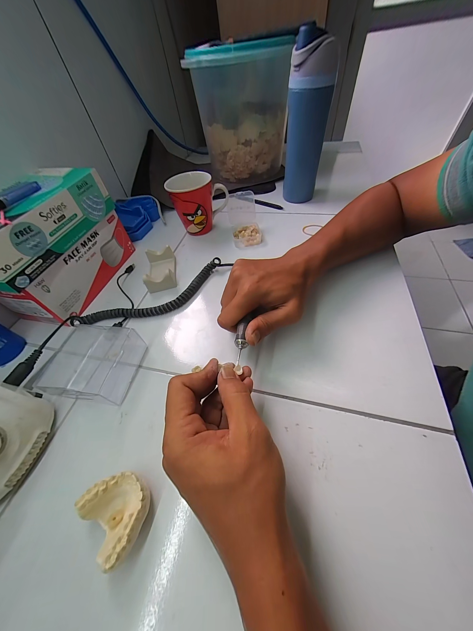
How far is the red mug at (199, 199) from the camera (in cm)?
43.0
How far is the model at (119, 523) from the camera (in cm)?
18.2
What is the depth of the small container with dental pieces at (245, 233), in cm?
42.7
